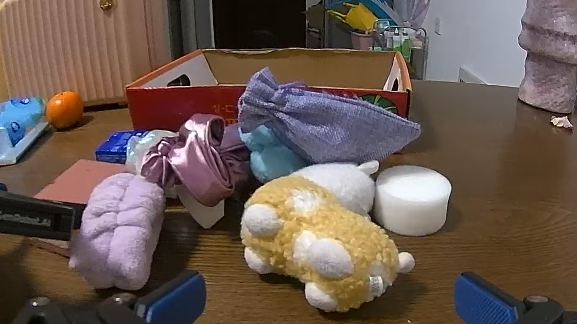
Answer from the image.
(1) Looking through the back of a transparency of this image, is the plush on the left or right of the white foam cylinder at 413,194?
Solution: Right
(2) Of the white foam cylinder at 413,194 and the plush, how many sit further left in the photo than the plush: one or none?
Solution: None
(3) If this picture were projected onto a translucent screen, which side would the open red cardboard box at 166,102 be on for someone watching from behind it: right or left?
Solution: Right
